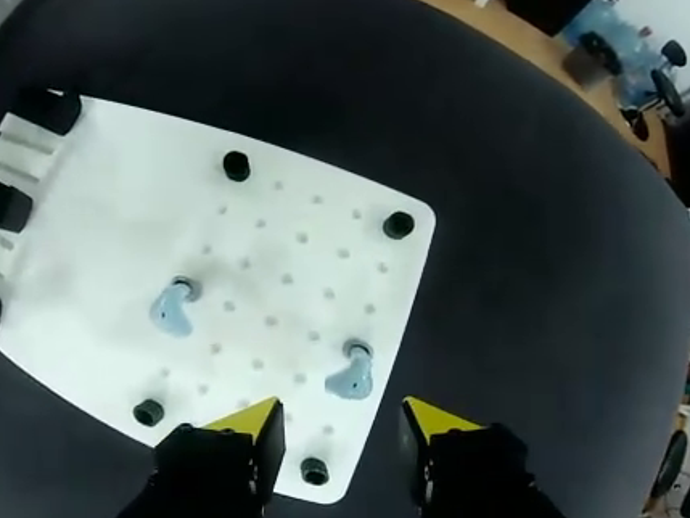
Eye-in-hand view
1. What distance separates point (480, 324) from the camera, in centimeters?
approximately 17 cm
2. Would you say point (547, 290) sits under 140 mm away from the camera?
no
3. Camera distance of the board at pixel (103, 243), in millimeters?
approximately 138 mm
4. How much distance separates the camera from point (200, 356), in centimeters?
approximately 14 cm
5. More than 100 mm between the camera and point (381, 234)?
yes
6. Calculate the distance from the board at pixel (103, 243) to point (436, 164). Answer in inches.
approximately 7 in
